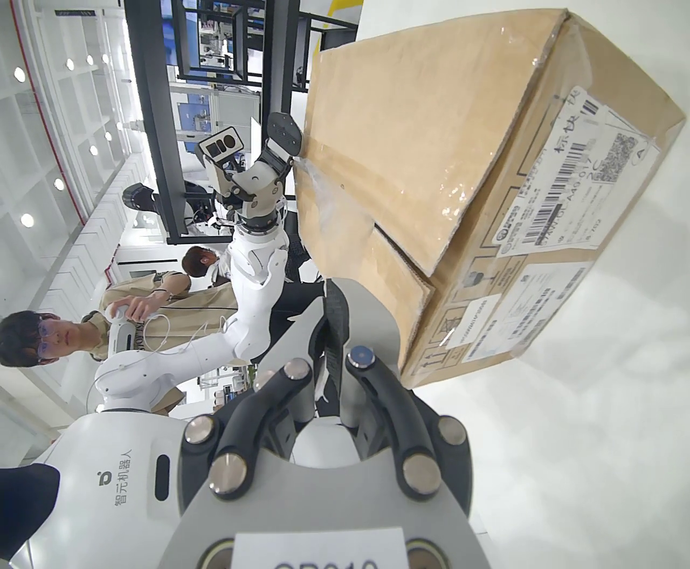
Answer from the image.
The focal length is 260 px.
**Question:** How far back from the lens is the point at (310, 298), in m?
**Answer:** 1.090m

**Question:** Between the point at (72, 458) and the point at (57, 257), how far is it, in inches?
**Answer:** 203.7in

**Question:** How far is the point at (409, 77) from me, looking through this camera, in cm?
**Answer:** 14.7cm

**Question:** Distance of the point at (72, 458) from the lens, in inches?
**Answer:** 14.6in

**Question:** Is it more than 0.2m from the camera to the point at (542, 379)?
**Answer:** Yes

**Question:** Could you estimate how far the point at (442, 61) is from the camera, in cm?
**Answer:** 12.4cm

